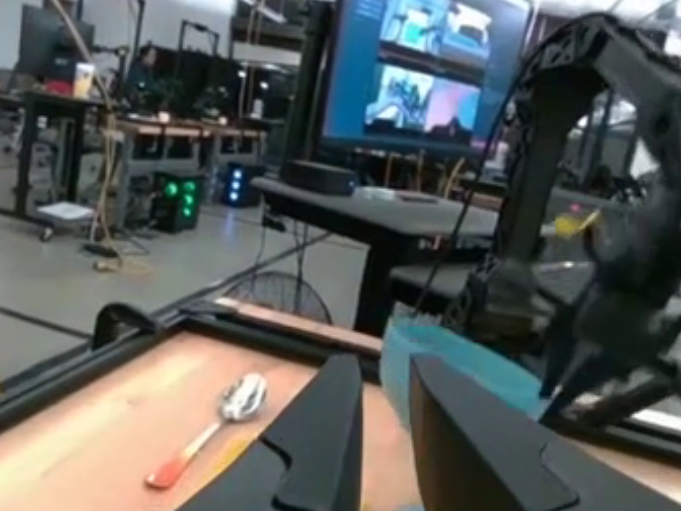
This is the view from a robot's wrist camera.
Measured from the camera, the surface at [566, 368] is 513 mm away.
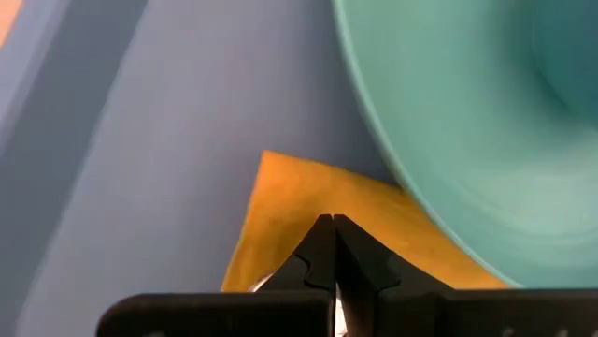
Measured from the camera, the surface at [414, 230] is 120 mm away.
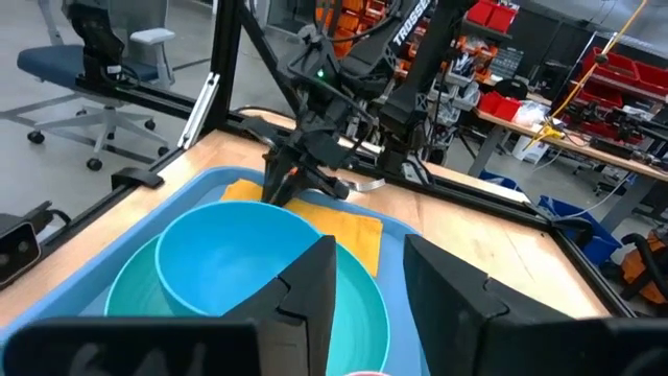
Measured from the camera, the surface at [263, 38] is 589 mm away.
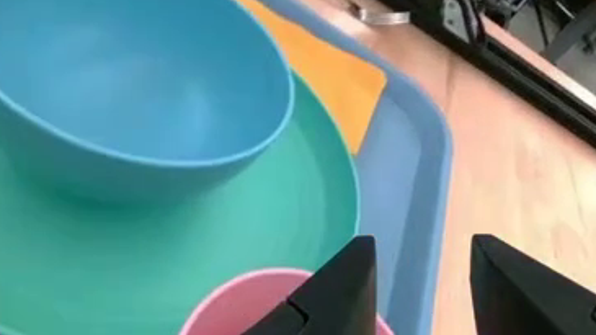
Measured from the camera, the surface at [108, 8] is 301 mm away.
